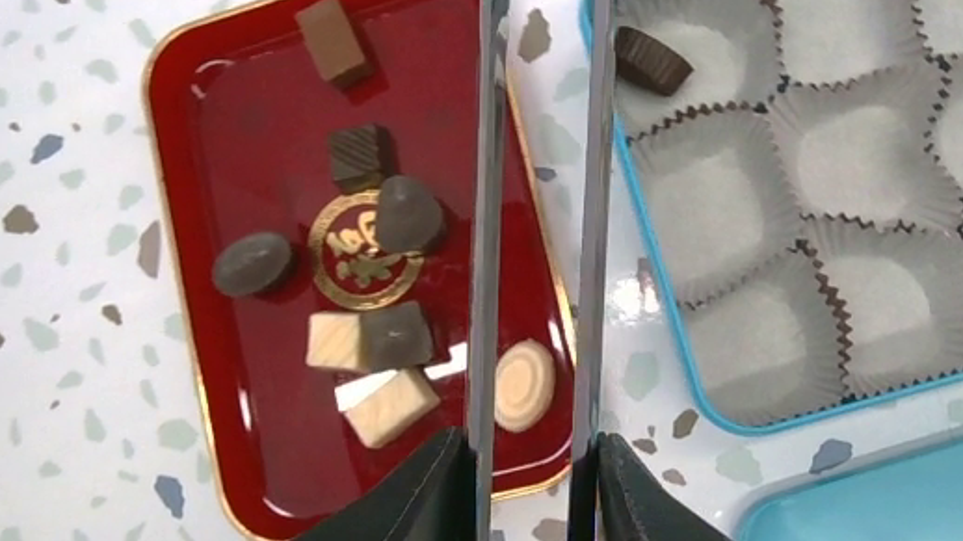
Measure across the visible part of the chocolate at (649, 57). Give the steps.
Real span ≈ 2.0 cm
Edges: (635, 84), (660, 40)
Span in the image = √((660 − 635)² + (84 − 40)²) = 51 px
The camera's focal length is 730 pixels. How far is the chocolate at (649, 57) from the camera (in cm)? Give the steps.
Distance from the camera = focal length × real span / span in the image = 730 × 2.0 / 51 = 28.6 cm
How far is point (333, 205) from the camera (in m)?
0.33
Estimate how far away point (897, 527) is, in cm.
29.2
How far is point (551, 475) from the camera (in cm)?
29.4
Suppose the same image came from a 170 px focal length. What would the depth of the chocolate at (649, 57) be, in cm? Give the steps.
Distance from the camera = focal length × real span / span in the image = 170 × 2.0 / 51 = 6.7 cm
